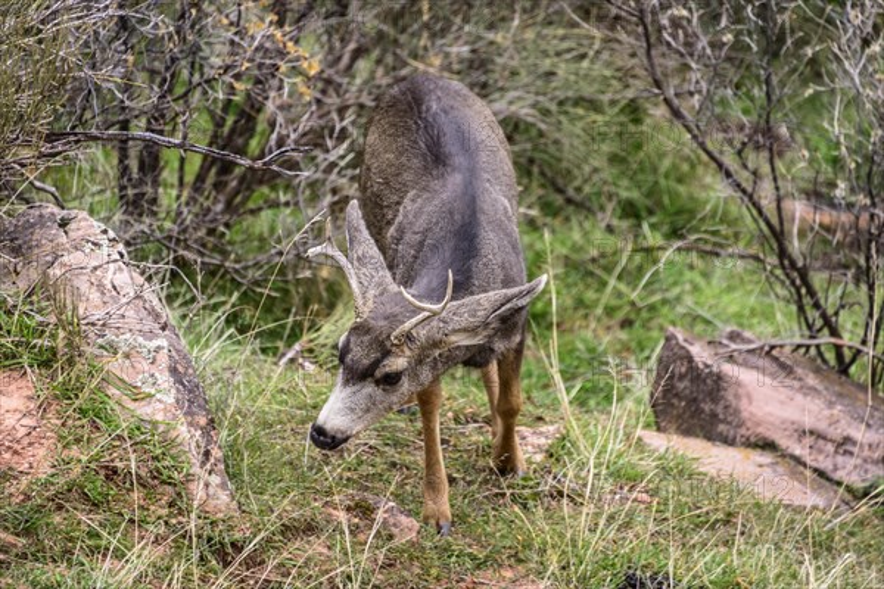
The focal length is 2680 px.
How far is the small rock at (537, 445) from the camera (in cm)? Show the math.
Opposite edges: (516, 431), (562, 431)
Real size ≈ 22.8 cm
Apparent size = 562 - 516 = 46 px
Distance = focal length · real size / apparent size = 2680 · 22.8 / 46 = 1328.3 cm
